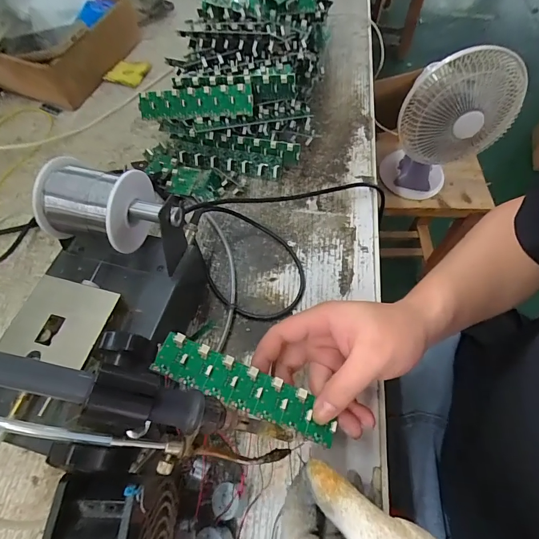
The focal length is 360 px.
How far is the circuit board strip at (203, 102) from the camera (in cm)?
41.2
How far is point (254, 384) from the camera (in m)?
0.256
